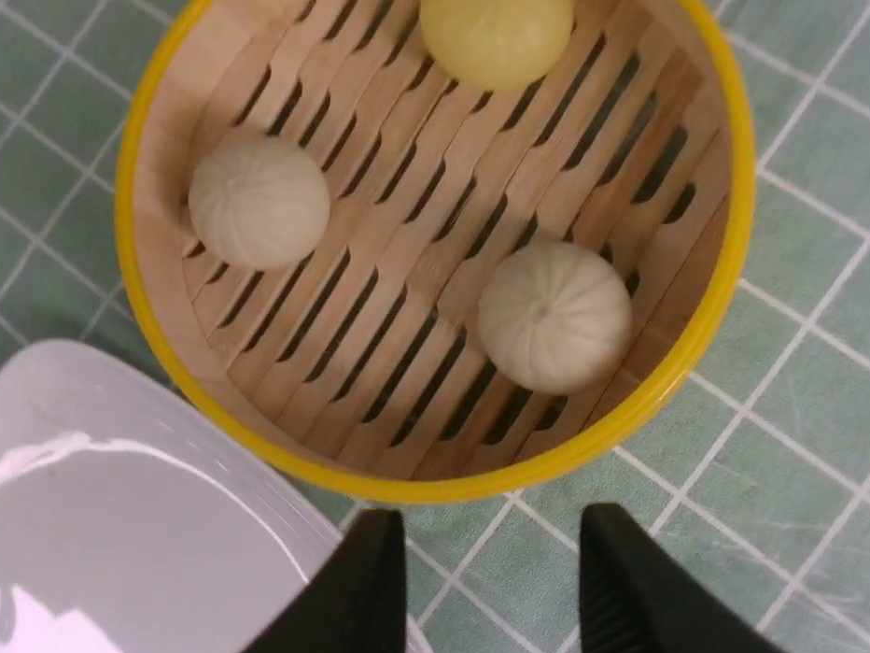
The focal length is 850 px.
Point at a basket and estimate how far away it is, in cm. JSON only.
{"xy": [717, 279], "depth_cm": 26.5}
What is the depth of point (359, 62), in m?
0.344
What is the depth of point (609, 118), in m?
0.318
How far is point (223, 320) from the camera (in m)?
0.341
